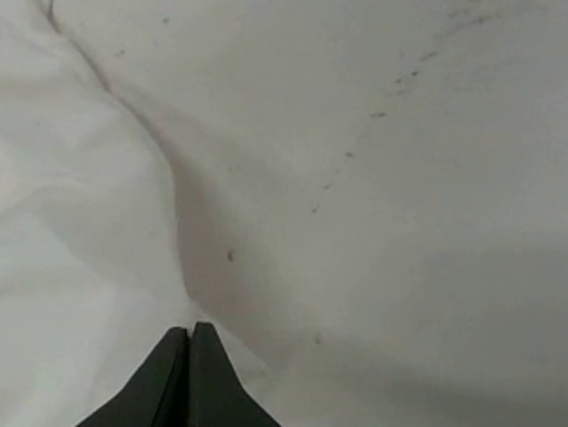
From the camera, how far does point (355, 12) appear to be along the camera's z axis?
0.580 feet

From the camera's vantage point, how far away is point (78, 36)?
229mm

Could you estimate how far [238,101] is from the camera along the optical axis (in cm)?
19.7

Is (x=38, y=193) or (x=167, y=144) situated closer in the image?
(x=167, y=144)

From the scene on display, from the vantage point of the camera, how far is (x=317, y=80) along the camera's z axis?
0.18 metres

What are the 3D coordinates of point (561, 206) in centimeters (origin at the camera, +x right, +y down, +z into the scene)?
(5.6, -0.1, 15.6)

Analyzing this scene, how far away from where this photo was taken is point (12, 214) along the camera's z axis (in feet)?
0.82

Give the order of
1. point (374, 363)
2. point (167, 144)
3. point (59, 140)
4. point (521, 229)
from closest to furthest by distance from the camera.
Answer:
1. point (521, 229)
2. point (374, 363)
3. point (167, 144)
4. point (59, 140)

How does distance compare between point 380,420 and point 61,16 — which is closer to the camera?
point 380,420

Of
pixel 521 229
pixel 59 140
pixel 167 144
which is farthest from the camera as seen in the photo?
pixel 59 140

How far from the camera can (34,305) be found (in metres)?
0.25

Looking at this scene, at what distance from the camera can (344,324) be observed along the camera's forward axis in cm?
18.6

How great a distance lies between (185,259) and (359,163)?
6.2 centimetres

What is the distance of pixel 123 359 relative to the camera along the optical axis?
0.23 metres

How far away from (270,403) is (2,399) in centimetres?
11.3

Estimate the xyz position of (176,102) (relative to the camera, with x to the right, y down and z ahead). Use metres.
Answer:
(-0.031, -0.031, 0.210)

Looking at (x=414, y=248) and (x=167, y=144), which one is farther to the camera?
(x=167, y=144)

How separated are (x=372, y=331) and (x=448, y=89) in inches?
2.33

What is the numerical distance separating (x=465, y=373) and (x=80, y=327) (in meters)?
0.13

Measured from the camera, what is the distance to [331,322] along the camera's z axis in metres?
0.19

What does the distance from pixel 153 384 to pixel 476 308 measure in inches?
3.37

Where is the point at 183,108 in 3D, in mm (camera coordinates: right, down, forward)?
(-28, -29, 208)

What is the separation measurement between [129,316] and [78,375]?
0.03 m
